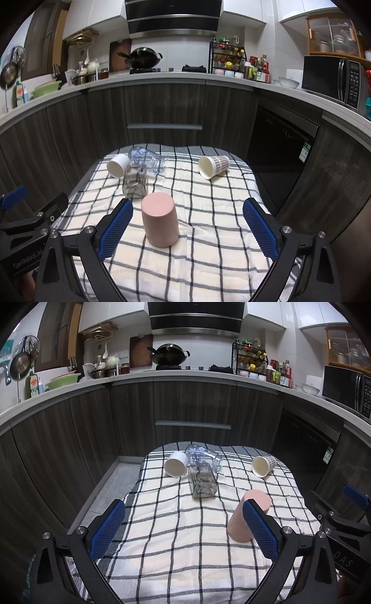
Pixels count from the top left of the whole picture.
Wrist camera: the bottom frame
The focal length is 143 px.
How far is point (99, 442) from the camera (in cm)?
95.2
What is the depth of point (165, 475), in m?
0.464
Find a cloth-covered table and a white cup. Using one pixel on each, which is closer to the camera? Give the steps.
Cloth-covered table: at (162, 569), depth: about 21.4 cm
White cup: at (175, 463), depth: about 43.1 cm
Comparison: 21.4 < 43.1
Closer to the camera: cloth-covered table
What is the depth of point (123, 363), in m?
1.284
